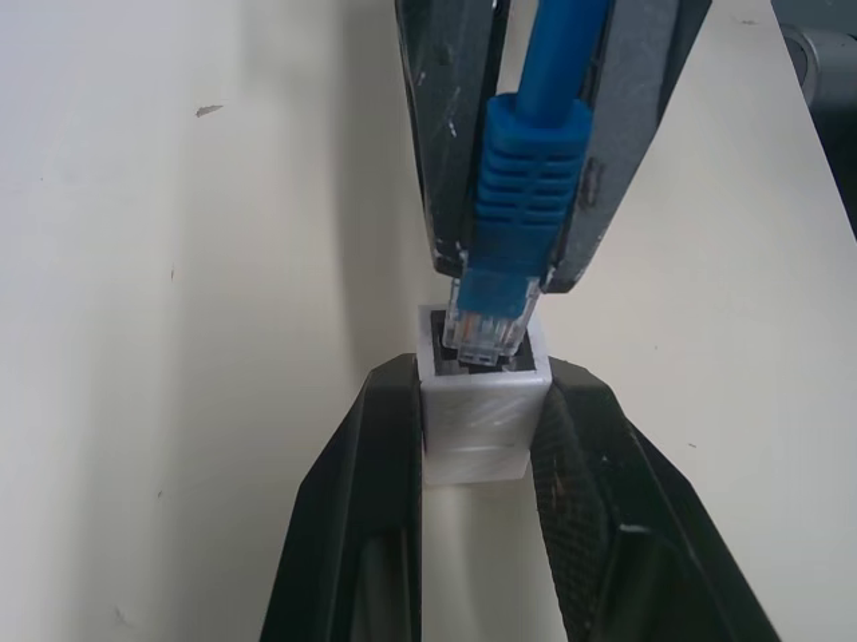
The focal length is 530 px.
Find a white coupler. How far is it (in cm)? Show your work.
Position in the image: (482, 407)
Edge pixels: (420, 396), (550, 389)
Span in the image = √((550 - 420)² + (396 - 389)²) = 130 px
True span ≈ 2.0 cm
Depth = focal length × true span / span in the image = 530 × 2.0 / 130 = 8.2 cm
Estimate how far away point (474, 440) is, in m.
0.09
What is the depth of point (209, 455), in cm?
11.1
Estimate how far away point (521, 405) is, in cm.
8.4
